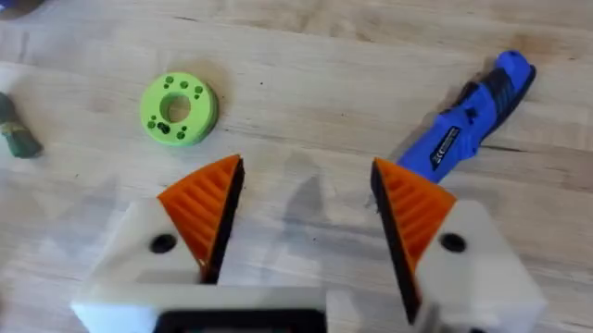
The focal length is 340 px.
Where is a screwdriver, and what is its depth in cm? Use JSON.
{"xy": [468, 125], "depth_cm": 34.4}
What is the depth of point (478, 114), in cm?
34.5
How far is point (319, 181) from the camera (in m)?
0.391
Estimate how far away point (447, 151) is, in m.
0.341
